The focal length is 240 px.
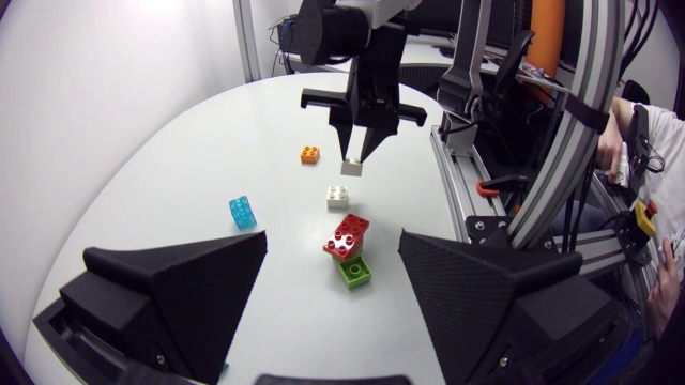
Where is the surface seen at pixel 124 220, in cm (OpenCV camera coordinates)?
(-45.4, 10.2, 38.3)

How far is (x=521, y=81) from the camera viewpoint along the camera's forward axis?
1.404m

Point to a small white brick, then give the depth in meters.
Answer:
(350, 166), 0.356 meters

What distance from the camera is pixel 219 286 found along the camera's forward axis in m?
0.068

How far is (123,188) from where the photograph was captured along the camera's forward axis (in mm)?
468

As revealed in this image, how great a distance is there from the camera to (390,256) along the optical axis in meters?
0.317

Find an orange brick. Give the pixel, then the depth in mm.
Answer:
(309,154), 482 mm

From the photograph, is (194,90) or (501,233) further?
(194,90)

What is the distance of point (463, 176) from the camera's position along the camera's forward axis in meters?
0.373

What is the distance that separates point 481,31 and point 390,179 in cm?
33.0

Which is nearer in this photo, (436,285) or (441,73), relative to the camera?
(436,285)

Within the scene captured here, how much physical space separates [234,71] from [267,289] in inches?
48.80

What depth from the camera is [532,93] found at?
128.4 cm

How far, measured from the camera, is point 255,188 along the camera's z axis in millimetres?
442

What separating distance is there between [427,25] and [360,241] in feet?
5.642

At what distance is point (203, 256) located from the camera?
0.062 meters

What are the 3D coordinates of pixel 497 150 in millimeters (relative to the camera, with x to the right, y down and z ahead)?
(1302, -188, 1581)

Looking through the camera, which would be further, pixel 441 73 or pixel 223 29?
pixel 441 73

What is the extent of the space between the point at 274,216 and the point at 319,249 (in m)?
0.100
